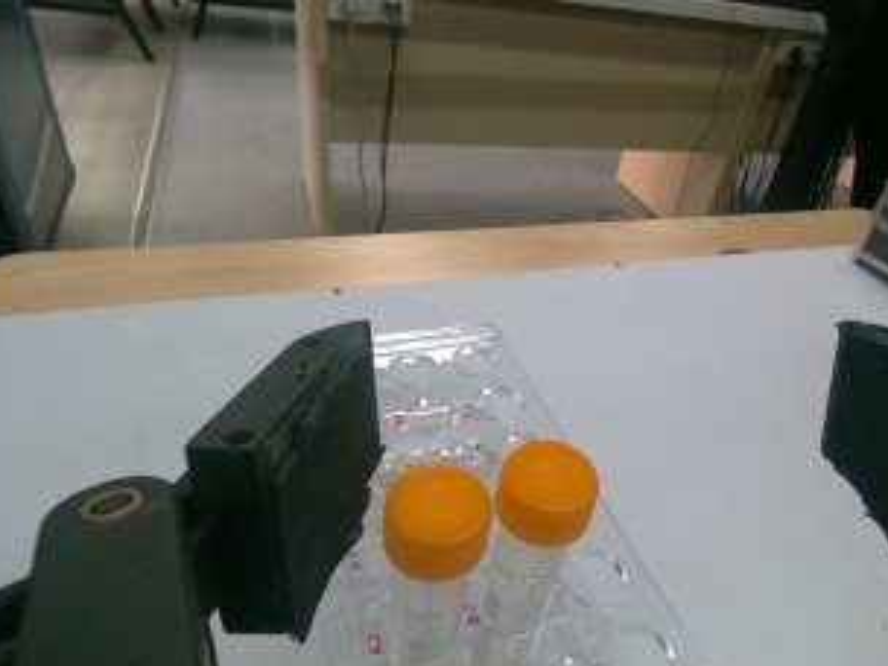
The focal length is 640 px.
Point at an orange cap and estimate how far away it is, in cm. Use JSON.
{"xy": [436, 506], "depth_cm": 12.1}
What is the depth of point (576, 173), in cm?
240.2
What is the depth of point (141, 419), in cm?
28.1
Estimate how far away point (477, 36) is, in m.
1.413
